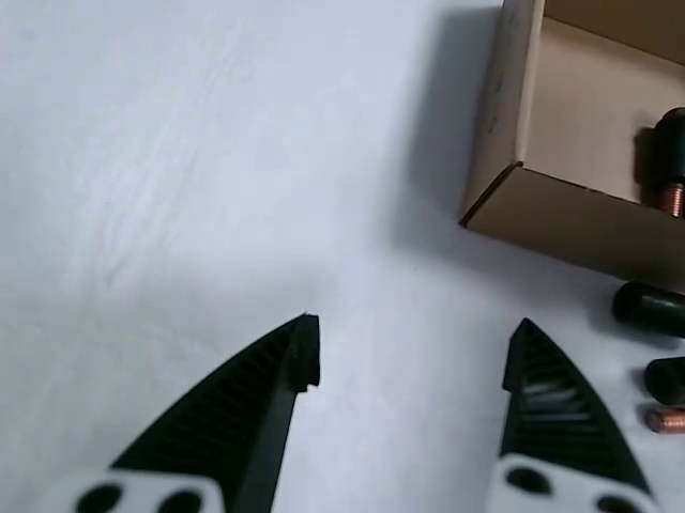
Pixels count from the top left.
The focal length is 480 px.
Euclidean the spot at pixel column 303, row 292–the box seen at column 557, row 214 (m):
0.107
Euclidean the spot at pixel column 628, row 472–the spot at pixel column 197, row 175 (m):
0.190
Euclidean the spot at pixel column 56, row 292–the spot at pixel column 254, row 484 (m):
0.139
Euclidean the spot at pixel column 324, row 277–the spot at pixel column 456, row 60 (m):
0.158
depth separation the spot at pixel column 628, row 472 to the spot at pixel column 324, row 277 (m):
0.125
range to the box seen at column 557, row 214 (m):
0.195
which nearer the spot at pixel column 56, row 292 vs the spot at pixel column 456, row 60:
spot at pixel column 56, row 292
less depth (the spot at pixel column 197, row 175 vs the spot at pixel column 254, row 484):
spot at pixel column 254, row 484
